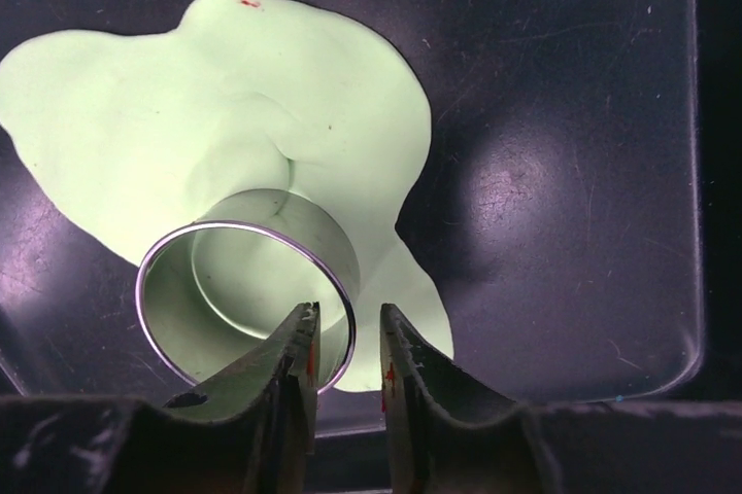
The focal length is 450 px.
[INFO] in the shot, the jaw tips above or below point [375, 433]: above
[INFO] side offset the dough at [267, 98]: left: 26 mm
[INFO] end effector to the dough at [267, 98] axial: 52 mm
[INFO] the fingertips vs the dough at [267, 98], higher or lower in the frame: lower
